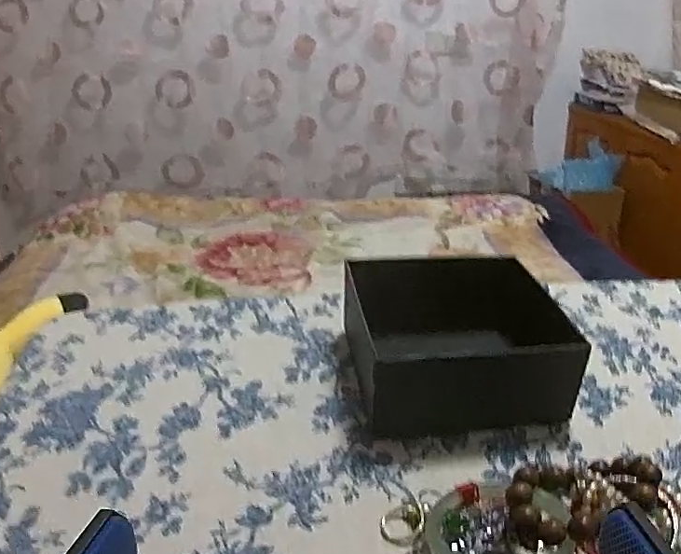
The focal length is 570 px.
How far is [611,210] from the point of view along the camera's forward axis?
1947 millimetres

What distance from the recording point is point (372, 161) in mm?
2267

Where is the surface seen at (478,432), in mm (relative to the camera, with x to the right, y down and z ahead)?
(81, 90, 321)

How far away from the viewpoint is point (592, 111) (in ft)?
7.00

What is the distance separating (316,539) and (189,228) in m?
1.23

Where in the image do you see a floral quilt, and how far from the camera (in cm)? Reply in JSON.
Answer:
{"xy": [276, 239], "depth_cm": 134.3}

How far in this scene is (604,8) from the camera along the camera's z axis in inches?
82.60

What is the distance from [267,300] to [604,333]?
275 mm

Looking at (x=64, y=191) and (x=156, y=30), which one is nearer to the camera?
(x=156, y=30)

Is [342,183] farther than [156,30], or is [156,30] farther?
[342,183]

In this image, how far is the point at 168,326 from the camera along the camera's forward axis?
42.8 centimetres

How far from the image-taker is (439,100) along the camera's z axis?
2186 millimetres

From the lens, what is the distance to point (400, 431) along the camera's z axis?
0.31m

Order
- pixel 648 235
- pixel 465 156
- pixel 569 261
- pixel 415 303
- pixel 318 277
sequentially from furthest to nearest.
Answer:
pixel 465 156 → pixel 648 235 → pixel 569 261 → pixel 318 277 → pixel 415 303

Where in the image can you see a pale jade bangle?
(495, 537)

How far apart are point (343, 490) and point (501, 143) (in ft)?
7.23

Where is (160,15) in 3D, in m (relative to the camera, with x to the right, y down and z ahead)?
(-0.663, -0.980, 1.897)

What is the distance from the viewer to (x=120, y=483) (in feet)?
0.92

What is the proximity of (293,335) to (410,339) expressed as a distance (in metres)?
0.09
